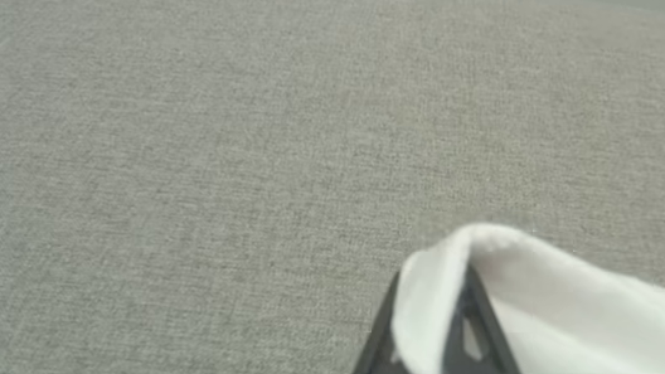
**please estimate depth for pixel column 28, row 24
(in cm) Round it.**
29

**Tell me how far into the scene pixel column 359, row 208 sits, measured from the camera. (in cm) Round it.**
20

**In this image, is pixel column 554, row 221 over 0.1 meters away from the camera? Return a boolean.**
True

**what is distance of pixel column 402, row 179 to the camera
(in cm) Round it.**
21

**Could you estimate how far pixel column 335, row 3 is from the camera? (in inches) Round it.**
13

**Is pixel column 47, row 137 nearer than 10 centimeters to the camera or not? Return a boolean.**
False

